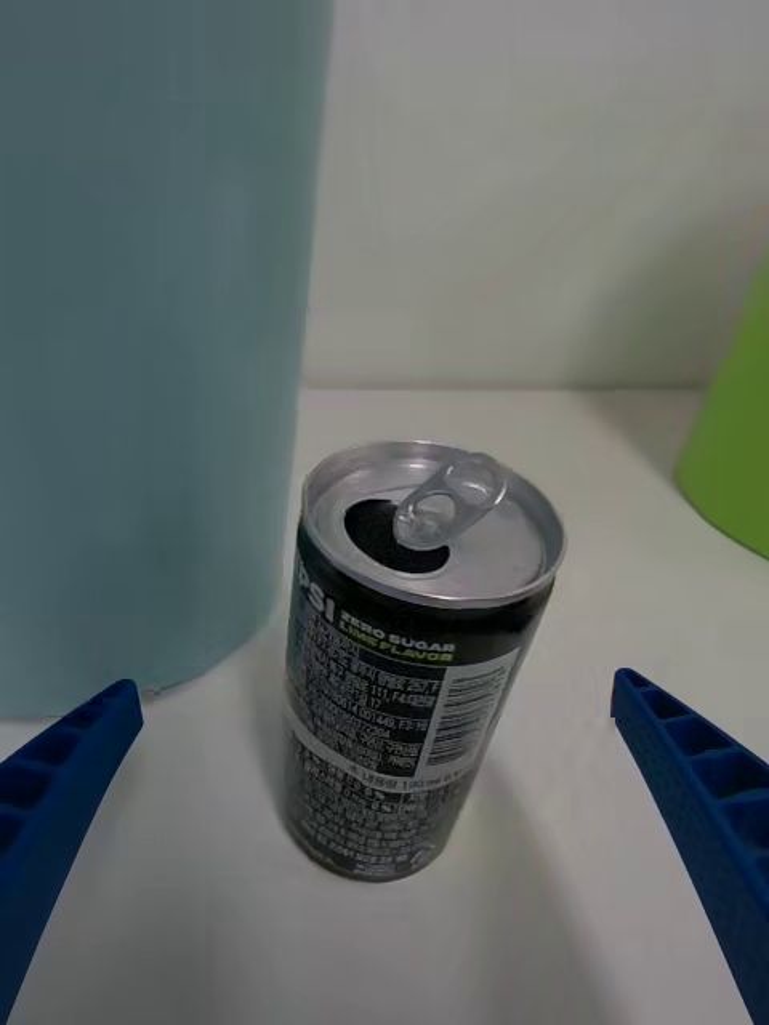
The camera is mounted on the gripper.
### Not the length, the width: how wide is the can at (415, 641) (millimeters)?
Something like 48 millimeters.

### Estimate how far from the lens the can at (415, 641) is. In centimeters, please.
About 10.7 centimeters.

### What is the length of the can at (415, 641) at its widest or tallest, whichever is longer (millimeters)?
around 111 millimeters

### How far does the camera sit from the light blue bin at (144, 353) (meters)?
Its depth is about 0.135 meters.

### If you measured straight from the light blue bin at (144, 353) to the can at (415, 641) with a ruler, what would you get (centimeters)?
It's about 8.5 centimeters.

